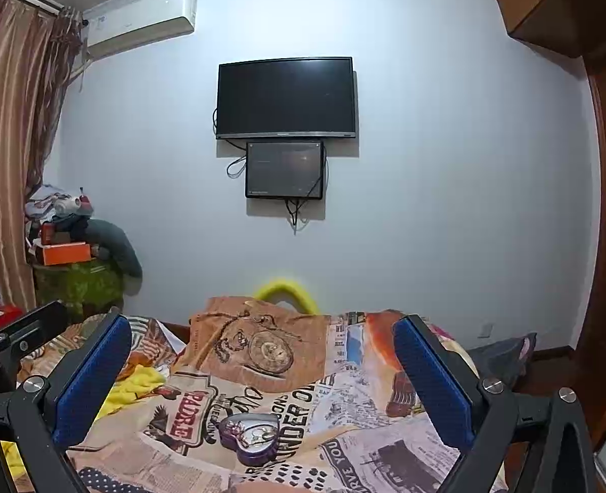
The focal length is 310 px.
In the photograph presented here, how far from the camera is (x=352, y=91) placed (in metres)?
1.435

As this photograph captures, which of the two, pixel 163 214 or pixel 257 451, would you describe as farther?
pixel 163 214

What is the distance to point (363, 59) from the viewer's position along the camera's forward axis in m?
1.457

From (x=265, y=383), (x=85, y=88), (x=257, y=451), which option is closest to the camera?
(x=257, y=451)

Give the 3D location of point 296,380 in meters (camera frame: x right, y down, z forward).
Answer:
(-0.008, 0.342, 0.749)

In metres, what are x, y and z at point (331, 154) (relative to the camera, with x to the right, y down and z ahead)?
(0.156, -0.469, 1.559)

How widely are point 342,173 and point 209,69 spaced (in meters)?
0.981

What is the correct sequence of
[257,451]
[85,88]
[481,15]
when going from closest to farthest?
[257,451] < [481,15] < [85,88]

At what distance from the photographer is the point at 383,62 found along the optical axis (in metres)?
1.446

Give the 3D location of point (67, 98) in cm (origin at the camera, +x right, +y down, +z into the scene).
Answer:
(-175.0, -112.0, 166.8)

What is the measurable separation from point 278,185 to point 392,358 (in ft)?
3.371

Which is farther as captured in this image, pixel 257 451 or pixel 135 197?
pixel 135 197

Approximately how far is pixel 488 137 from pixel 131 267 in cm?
222.5

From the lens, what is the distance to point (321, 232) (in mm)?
1629

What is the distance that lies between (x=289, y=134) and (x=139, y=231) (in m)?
1.084

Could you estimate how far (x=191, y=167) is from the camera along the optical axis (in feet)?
5.414

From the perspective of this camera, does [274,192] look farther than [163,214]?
No

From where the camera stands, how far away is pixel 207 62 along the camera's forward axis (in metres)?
1.542

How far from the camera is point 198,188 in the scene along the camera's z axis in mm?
1664

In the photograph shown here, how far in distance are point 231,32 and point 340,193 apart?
3.798ft

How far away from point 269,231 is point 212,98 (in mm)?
830

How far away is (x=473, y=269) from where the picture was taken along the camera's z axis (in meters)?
1.564

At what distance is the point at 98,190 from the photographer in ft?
5.703
